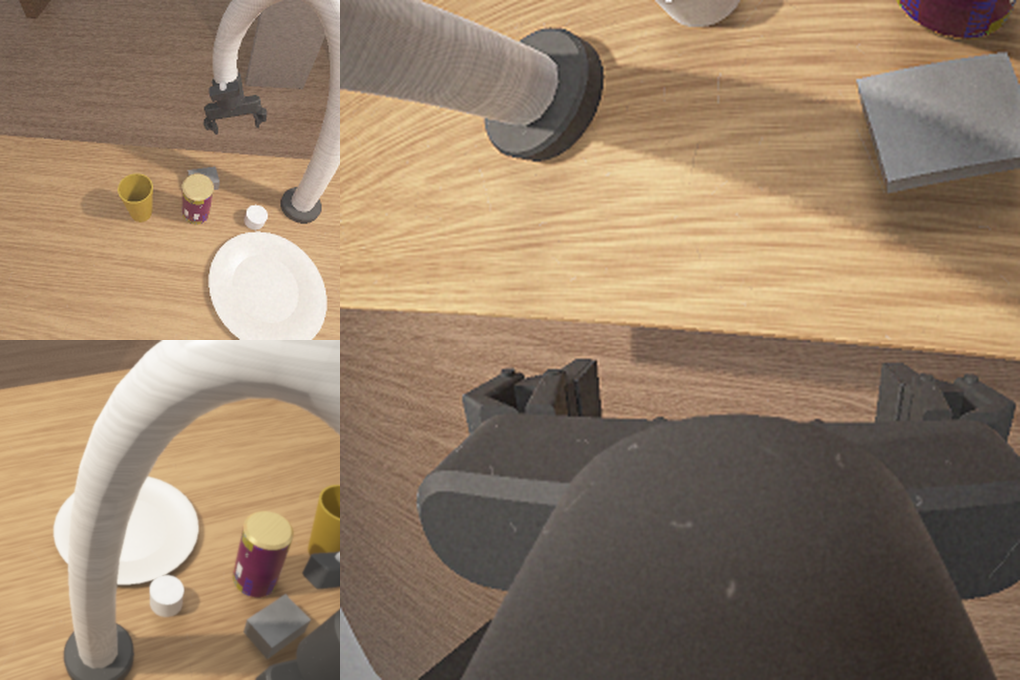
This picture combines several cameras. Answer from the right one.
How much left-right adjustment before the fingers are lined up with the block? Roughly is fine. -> Approximately 9 centimeters right.
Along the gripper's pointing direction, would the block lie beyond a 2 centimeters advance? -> Yes
